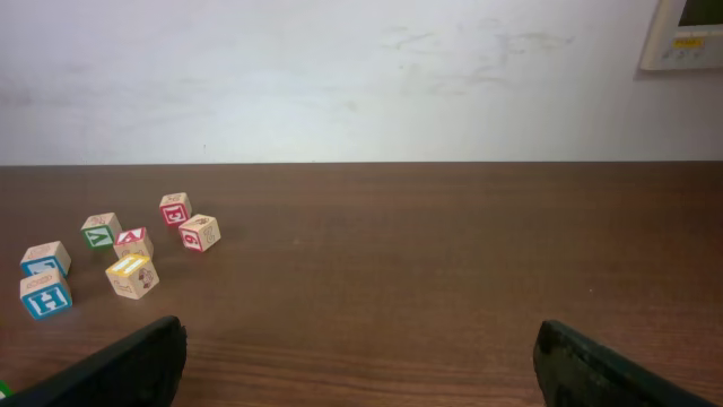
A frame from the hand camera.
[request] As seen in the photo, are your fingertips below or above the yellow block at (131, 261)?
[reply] Below
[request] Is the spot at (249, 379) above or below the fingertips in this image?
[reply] Below
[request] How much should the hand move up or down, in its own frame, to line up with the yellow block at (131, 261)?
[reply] Down 0.134 m
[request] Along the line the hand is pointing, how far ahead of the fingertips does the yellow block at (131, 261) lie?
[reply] Roughly 0.233 m
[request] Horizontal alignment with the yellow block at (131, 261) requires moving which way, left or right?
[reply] Left
